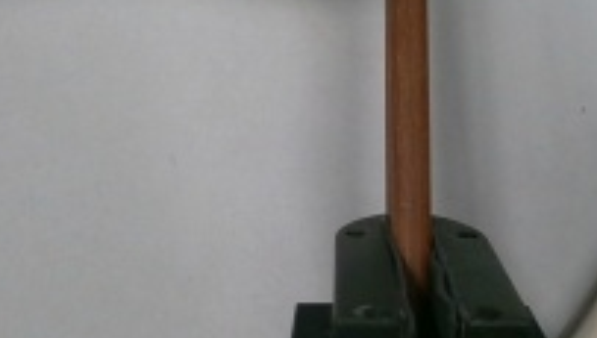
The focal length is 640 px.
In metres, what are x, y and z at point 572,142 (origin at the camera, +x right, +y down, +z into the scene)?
(0.057, -0.006, 0.131)

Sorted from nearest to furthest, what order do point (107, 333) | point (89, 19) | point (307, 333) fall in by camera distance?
point (307, 333) → point (107, 333) → point (89, 19)

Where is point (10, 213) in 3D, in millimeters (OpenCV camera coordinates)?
(-59, 9, 136)

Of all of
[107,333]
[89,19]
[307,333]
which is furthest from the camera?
[89,19]

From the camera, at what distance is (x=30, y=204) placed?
13.6cm

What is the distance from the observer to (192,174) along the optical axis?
136 millimetres

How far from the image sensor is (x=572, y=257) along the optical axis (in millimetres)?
123

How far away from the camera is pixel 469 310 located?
73 mm

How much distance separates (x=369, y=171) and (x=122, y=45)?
0.062 metres

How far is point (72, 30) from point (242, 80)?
0.041 meters

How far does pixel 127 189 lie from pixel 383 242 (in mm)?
64

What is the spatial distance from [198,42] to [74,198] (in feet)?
0.142

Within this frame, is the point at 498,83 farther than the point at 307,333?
Yes

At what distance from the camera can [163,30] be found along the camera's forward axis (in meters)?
0.148

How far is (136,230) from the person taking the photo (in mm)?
132

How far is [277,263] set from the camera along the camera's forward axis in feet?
0.418

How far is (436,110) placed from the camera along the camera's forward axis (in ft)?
0.447

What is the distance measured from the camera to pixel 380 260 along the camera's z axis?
0.289ft

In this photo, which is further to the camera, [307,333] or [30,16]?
[30,16]

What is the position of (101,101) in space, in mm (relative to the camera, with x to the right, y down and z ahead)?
(-42, -14, 143)

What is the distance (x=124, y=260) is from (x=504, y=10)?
98 mm
